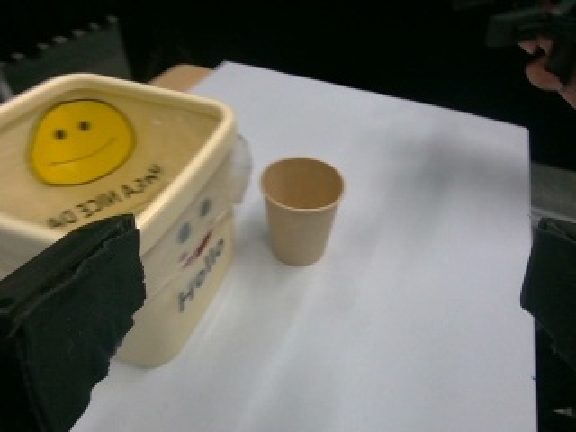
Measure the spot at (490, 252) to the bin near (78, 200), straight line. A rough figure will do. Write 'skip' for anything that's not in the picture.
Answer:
roughly 16 inches
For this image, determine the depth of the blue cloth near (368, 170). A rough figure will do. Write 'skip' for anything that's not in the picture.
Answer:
skip
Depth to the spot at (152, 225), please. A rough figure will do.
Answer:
It's 8 inches away.
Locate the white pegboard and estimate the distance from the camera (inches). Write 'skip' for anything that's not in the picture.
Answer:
skip
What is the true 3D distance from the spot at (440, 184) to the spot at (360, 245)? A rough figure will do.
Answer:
Roughly 6 inches.
